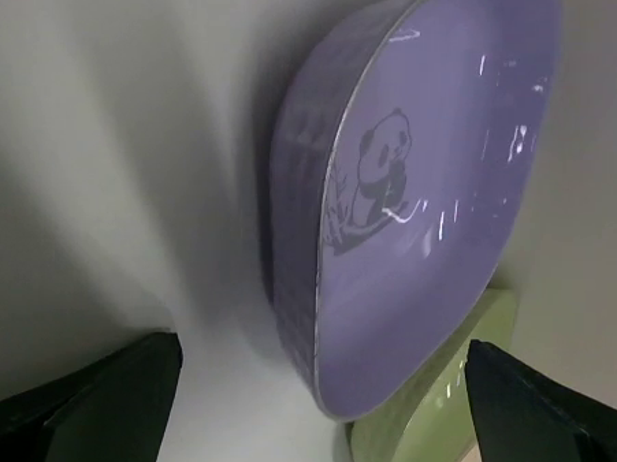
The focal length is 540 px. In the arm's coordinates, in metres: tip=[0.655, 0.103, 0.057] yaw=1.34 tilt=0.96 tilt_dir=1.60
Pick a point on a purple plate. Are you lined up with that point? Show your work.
Purple plate: at (411, 118)
Where the gripper would land if lowered vertically: (297, 337)
Offset right in the picture ≈ 0.080 m
Offset up in the picture ≈ 0.037 m
Picture right, in the arm's axes = (cos(yaw), sin(yaw)) = (cos(1.34), sin(1.34)) = (0.229, 0.973)
Picture up, in the arm's axes = (-sin(yaw), cos(yaw)) = (-0.973, 0.229)
Move = offset right × picture right + offset up × picture up = 0.080 × (0.229, 0.973) + 0.037 × (-0.973, 0.229) = (-0.018, 0.086) m
Goal = tip + move = (0.655, 0.103) + (-0.018, 0.086) = (0.637, 0.189) m
Distance to move = √((-0.018)² + 0.086²) = 0.088 m
Lined up (within 0.02 m)? 0.088 ≥ 0.02, so no
